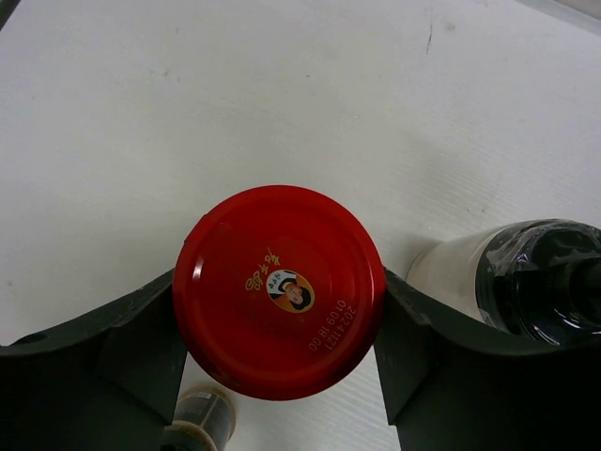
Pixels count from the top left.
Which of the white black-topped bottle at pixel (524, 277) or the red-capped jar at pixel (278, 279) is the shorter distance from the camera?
the red-capped jar
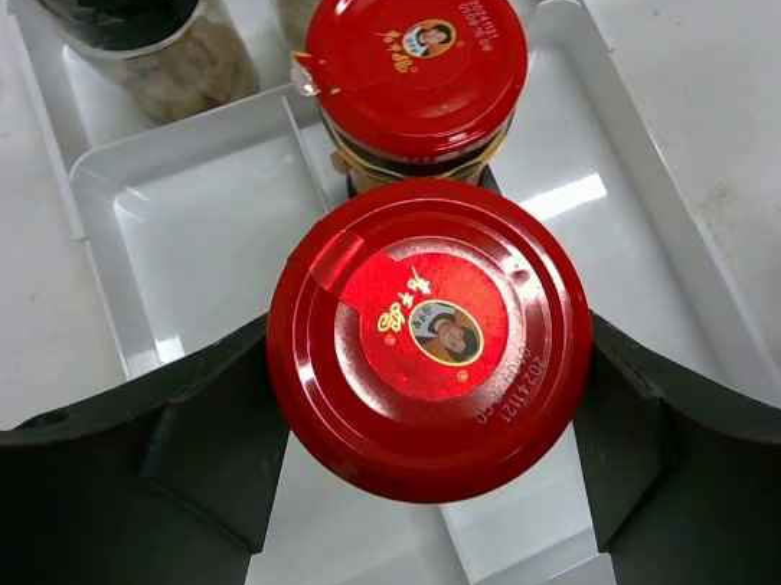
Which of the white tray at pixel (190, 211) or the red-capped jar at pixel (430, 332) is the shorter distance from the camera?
the red-capped jar
